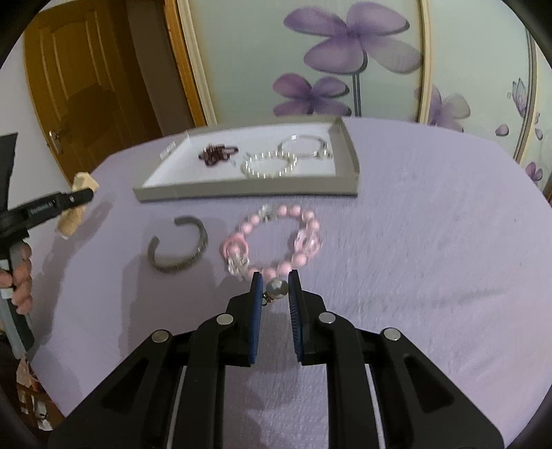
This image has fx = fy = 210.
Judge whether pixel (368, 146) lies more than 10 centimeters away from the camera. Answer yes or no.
Yes
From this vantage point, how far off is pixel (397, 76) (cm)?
51.3
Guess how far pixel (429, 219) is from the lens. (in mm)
178
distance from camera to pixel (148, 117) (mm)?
1445
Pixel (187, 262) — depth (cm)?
18.1
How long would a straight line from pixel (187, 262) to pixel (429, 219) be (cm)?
24.2
